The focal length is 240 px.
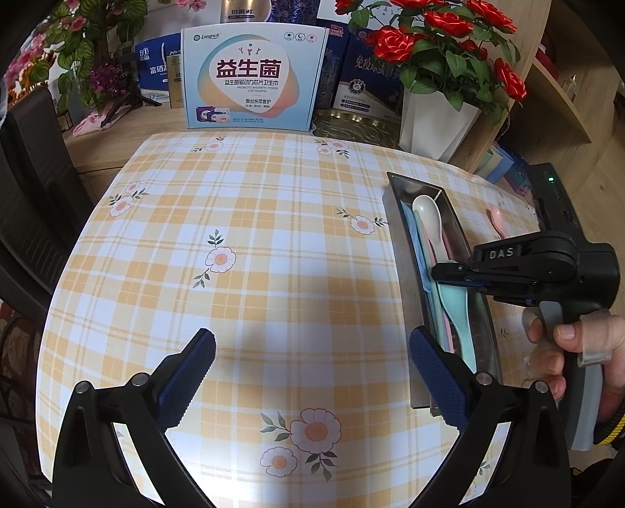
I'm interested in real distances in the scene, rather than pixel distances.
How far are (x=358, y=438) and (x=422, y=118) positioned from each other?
50.2cm

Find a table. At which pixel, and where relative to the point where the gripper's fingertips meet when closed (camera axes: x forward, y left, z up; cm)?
[274, 219], offset (13.5, 4.1, 8.0)

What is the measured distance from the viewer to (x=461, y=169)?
1.449 feet

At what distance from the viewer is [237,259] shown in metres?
0.23

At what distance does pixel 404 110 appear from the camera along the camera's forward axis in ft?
1.35

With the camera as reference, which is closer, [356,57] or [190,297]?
[190,297]

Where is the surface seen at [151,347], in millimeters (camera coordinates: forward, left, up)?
(164, 137, -76)

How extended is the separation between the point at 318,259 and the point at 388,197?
0.441 ft

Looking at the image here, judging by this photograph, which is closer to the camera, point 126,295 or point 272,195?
point 126,295

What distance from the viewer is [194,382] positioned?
0.260 ft

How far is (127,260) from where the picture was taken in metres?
0.20

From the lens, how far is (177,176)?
0.28 m

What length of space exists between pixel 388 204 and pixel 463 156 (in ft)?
1.07

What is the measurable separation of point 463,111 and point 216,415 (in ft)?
1.80

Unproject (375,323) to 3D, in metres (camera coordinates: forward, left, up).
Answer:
(0.214, -0.060, -0.060)

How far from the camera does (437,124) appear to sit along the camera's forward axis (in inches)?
14.14

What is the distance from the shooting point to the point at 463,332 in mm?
199

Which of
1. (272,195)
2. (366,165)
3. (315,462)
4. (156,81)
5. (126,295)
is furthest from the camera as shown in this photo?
(156,81)
